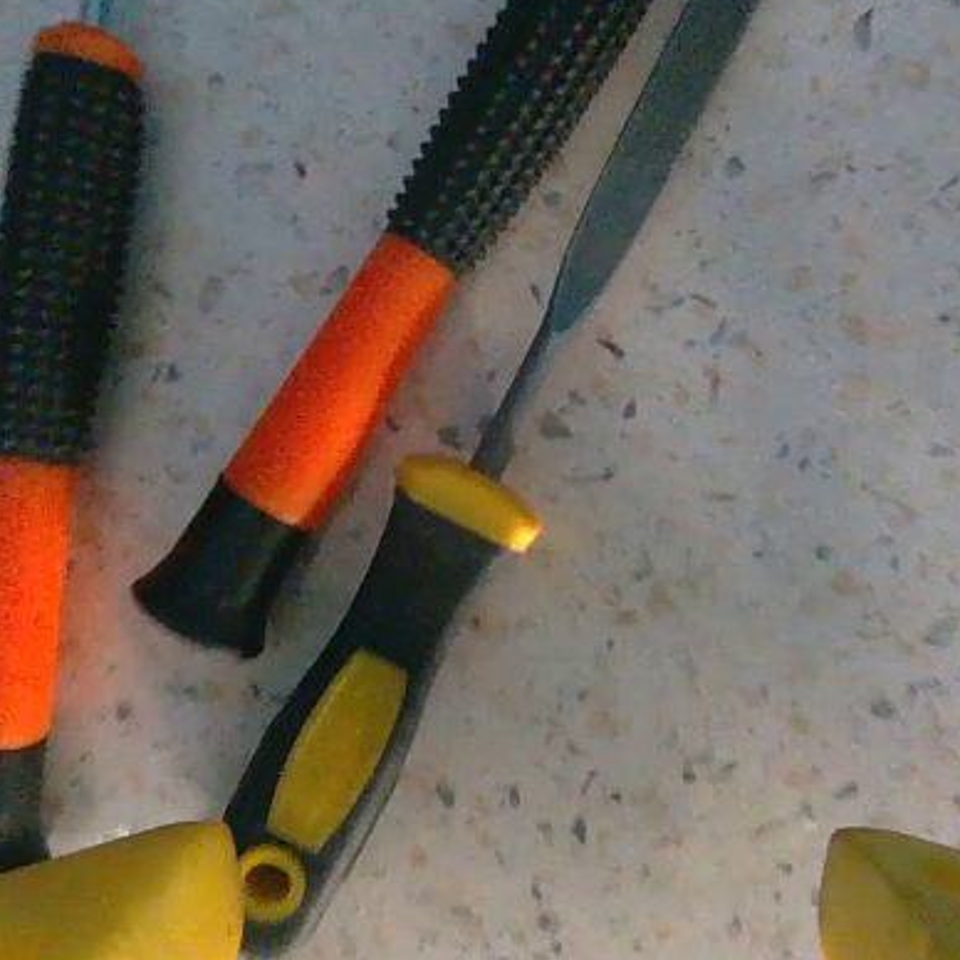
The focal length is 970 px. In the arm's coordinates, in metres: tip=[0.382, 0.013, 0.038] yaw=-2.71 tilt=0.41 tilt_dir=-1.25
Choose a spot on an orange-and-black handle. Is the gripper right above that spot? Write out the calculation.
Orange-and-black handle: at (550, 50)
Going straight down, the gripper lands at: (518, 791)
Error right in the image: about 0.002 m
Error up in the image: about 0.083 m
Image right, in the arm's axes = (cos(yaw), sin(yaw)) = (cos(-2.71), sin(-2.71)) = (-0.908, -0.418)
Image up, in the arm's axes = (-sin(yaw), cos(yaw)) = (0.418, -0.908)
Move = error right * image right + error up * image up = 0.002 * (-0.908, -0.418) + 0.083 * (0.418, -0.908) = (0.033, -0.076) m
New position = tip + move = (0.382, 0.013) + (0.033, -0.076) = (0.415, -0.063) m
Distance to move = sqrt(0.033^2 + (-0.076)^2) = 0.083 m
Lined up (within 0.02 m)? 0.083 >= 0.02, so no
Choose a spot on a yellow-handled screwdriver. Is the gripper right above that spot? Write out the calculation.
Yellow-handled screwdriver: at (320, 780)
Going straight down, the gripper lands at: (518, 791)
Error right in the image: about -0.023 m
Error up in the image: about 0.006 m
Image right, in the arm's axes = (cos(yaw), sin(yaw)) = (cos(-2.71), sin(-2.71)) = (-0.908, -0.418)
Image up, in the arm's axes = (-sin(yaw), cos(yaw)) = (0.418, -0.908)
Move = error right * image right + error up * image up = -0.023 * (-0.908, -0.418) + 0.006 * (0.418, -0.908) = (0.023, 0.004) m
New position = tip + move = (0.382, 0.013) + (0.023, 0.004) = (0.405, 0.017) m
Distance to move = sqrt(0.023^2 + 0.004^2) = 0.023 m
Lined up (within 0.02 m)? 0.023 >= 0.02, so no
